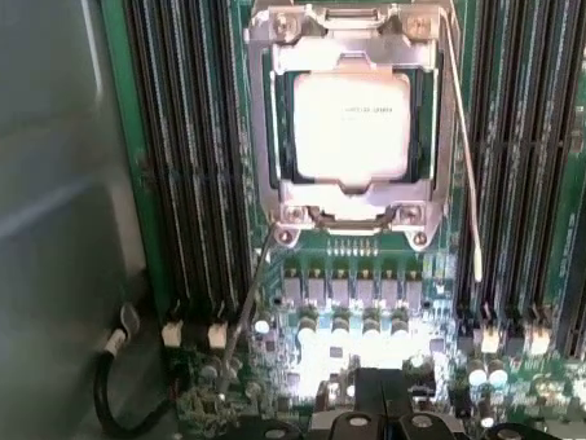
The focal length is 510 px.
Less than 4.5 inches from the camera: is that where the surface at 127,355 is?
no

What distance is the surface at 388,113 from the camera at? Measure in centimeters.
18.7 centimeters

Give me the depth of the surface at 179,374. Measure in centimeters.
25.6 centimeters

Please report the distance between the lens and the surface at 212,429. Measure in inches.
10.5 inches

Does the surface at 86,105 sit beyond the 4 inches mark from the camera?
yes

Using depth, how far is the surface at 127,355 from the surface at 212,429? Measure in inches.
2.9 inches

